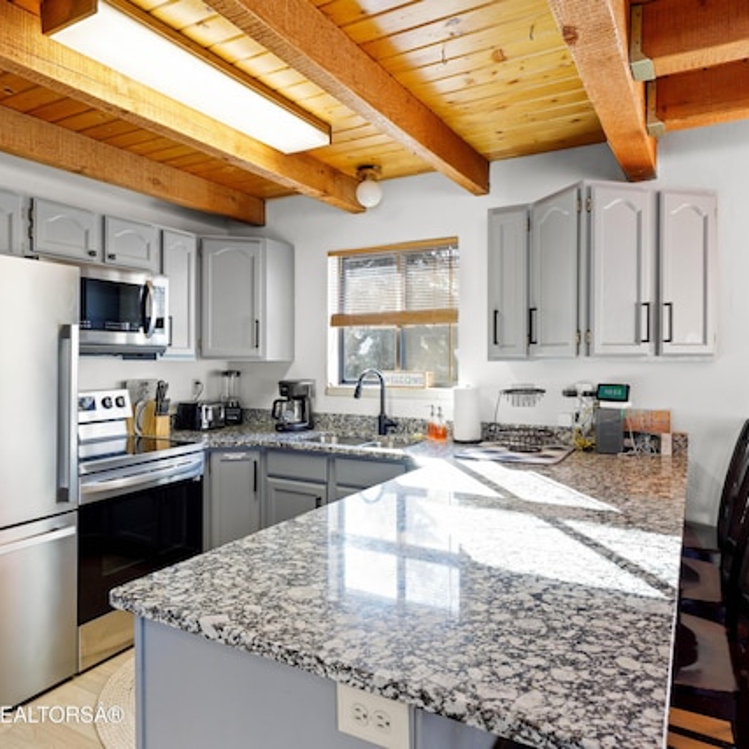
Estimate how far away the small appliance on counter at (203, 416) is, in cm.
394.5
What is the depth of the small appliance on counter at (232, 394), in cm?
434.4
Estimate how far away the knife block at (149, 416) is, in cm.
362.7
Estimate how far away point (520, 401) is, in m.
3.355
